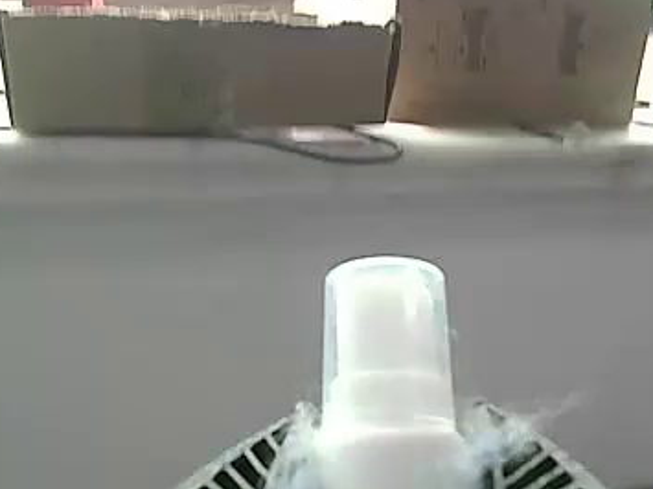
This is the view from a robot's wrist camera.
[request] What distance is the spot at pixel x=468, y=142 from the camera at? Tell me briefly.
[reply] I'd say 51.8 centimeters.
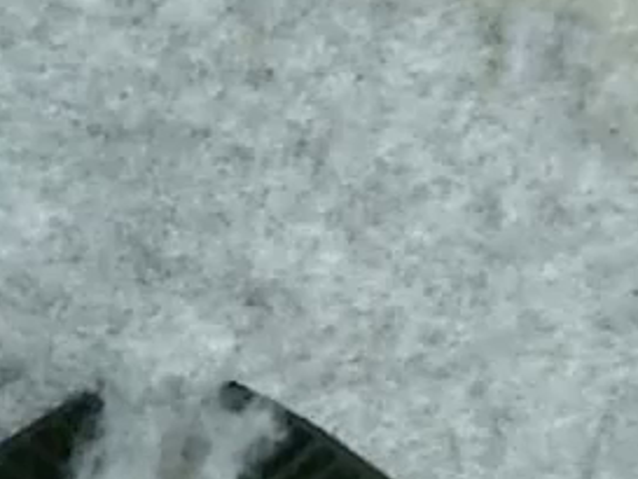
[request] What distance is the spot at pixel x=103, y=407 from the camera at? Tell me briefly.
[reply] I'd say 11.5 centimeters.
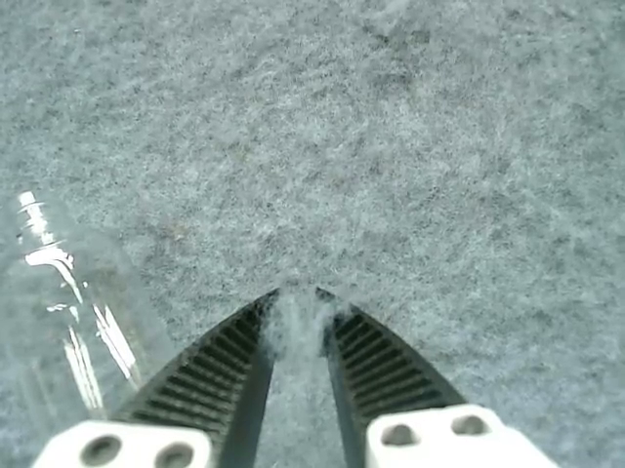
[request] What distance is the spot at pixel x=576, y=292 from the camera at? Tell me briefly.
[reply] I'd say 15.7 centimeters.
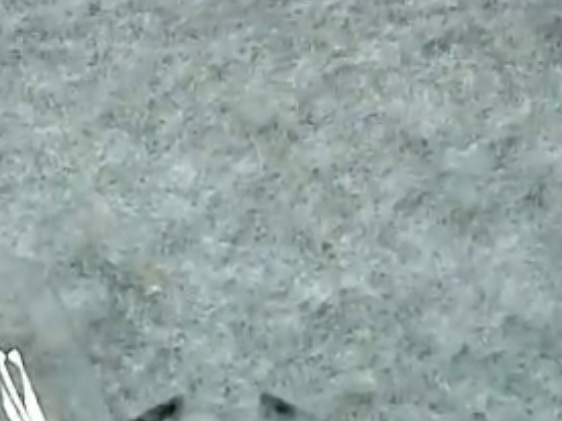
[request] What distance is the spot at pixel x=29, y=99 from the camera at? Tell me briefly.
[reply] I'd say 20.4 centimeters.
